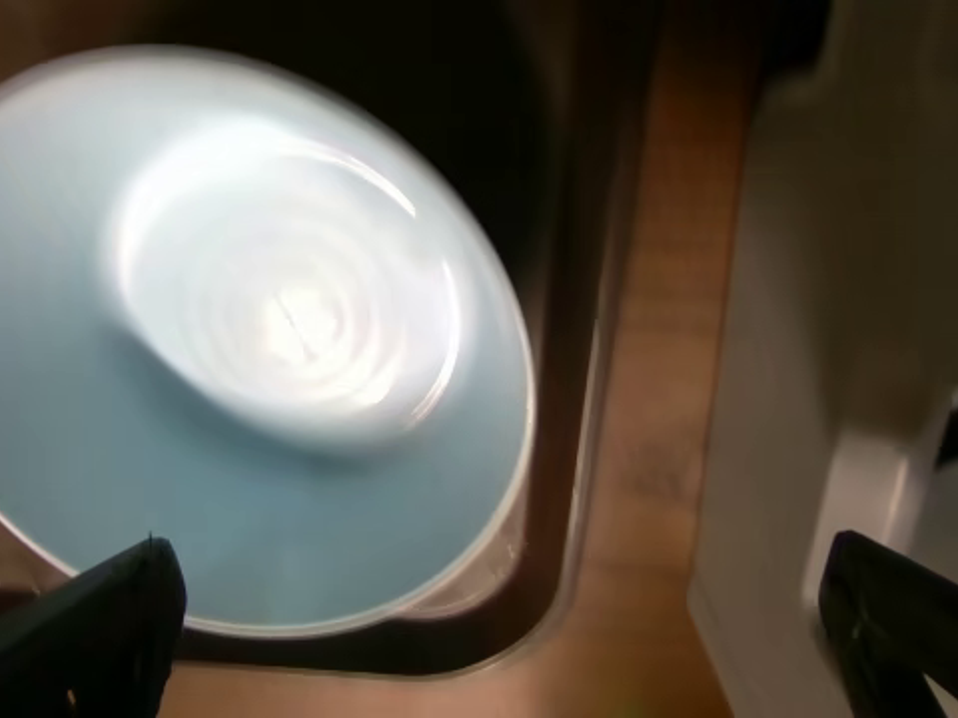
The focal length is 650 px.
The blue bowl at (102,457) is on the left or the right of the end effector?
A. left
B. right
A. left

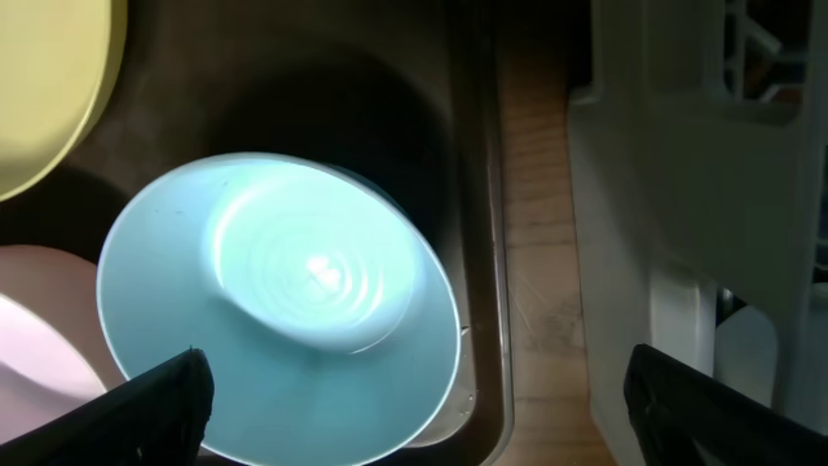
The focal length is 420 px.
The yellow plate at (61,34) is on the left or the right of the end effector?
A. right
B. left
B. left

